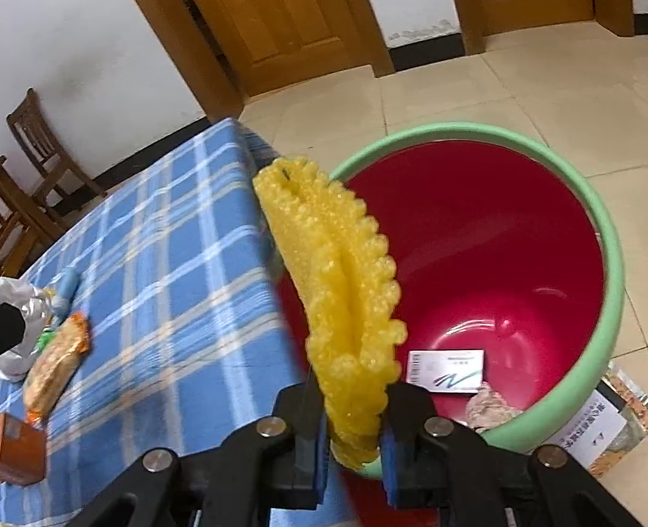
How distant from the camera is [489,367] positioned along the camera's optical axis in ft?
1.233

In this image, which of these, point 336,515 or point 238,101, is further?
point 238,101

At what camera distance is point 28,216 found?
4.312ft

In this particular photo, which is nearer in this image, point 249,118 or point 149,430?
point 149,430

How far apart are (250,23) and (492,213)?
1.941 metres

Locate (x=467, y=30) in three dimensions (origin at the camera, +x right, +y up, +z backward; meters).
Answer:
(0.640, 1.068, -1.381)

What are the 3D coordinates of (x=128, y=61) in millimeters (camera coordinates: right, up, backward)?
(-1043, 1044, -1557)

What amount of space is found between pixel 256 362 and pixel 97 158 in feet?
8.051

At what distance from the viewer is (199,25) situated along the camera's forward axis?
5.765 feet

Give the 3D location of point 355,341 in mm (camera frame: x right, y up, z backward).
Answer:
(6, -16, -74)

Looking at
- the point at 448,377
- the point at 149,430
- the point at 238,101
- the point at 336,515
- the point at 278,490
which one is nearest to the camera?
the point at 278,490

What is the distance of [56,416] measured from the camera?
228mm

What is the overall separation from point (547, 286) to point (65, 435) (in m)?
0.437

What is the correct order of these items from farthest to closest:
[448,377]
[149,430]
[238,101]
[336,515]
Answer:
[238,101] → [448,377] → [149,430] → [336,515]

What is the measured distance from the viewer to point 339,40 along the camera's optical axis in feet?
5.522

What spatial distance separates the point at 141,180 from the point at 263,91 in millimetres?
1820

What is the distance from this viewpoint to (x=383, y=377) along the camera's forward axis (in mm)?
71

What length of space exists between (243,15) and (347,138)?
41.07 inches

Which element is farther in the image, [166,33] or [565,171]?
[166,33]

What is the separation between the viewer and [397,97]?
142.7cm

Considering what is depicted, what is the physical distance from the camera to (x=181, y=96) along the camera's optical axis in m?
1.750

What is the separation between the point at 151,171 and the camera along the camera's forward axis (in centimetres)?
43.6

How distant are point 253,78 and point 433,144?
1999mm
